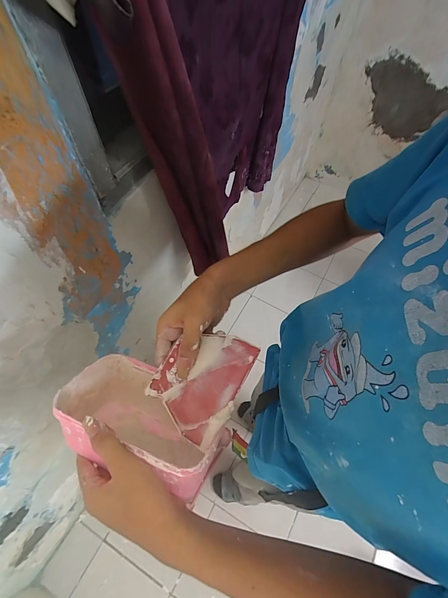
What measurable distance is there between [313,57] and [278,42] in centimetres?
53.6

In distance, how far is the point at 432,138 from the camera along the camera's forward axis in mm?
256

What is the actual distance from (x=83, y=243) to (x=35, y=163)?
0.151 m

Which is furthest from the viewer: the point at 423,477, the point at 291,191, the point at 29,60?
the point at 291,191

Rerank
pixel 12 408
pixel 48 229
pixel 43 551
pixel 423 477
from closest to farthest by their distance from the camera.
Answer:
pixel 423 477
pixel 48 229
pixel 12 408
pixel 43 551

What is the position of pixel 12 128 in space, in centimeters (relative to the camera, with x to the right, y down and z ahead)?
(-23.0, -18.4, 31.4)

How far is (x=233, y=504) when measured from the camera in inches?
43.23

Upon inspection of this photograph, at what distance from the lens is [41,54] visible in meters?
0.308

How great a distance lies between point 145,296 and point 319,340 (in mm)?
539

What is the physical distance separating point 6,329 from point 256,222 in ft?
4.000

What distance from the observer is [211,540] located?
25.8cm

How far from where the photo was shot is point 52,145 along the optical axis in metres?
0.364

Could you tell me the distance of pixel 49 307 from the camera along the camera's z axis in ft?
1.575

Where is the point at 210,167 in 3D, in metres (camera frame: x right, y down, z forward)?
(-0.024, -0.226, 0.498)

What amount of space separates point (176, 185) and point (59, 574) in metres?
1.415

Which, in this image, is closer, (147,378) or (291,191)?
(147,378)

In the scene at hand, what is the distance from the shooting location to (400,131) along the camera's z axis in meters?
1.551

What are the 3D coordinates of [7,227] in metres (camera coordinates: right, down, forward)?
(-0.269, -0.089, 0.360)

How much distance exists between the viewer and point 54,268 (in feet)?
1.485

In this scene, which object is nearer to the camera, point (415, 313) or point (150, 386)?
point (415, 313)

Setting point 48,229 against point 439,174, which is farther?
point 48,229

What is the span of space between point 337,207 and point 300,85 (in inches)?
37.76

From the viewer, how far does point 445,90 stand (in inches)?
55.28
